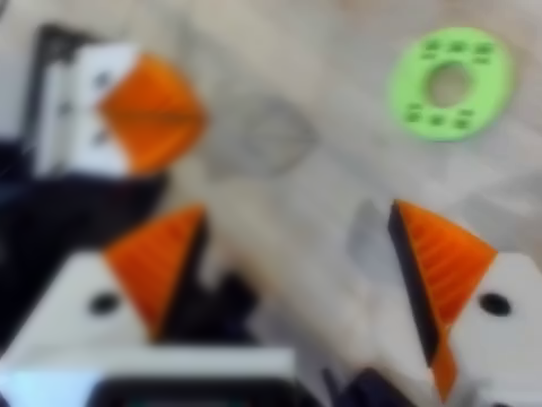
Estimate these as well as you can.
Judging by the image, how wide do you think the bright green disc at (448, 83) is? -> about 3.4 inches
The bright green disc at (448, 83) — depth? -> about 13.4 inches
